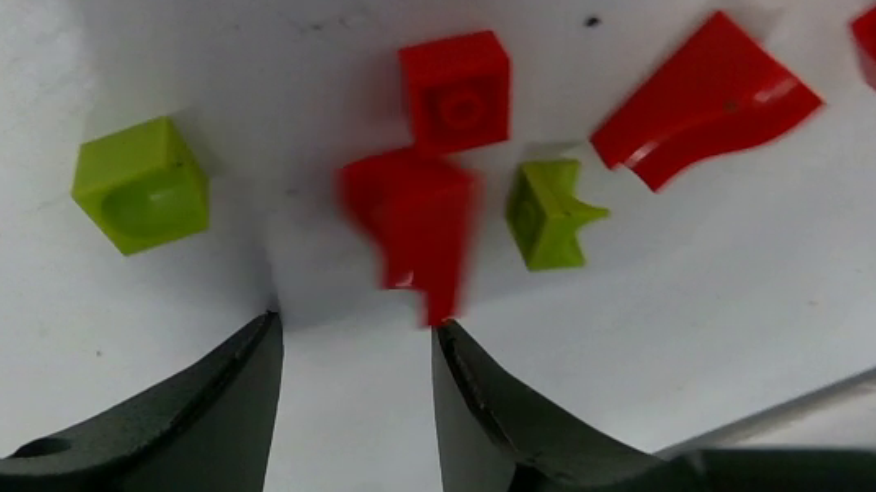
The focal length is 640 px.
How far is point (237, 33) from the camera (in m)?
0.10
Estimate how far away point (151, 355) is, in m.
0.15
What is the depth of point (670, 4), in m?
0.11
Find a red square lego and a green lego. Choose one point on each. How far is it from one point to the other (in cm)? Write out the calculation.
Red square lego: at (453, 92), depth ≈ 10.1 cm
Green lego: at (141, 183), depth ≈ 10.4 cm
Offset in the image plane ≈ 5.2 cm
Depth offset = 10.4 − 10.1 = 0.3 cm
Straight-line distance = √(offset in the image plane² + depth offset²) = √(5.2² + 0.3²) = 5.2 cm
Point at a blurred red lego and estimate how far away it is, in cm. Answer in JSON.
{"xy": [415, 223], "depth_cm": 11.3}
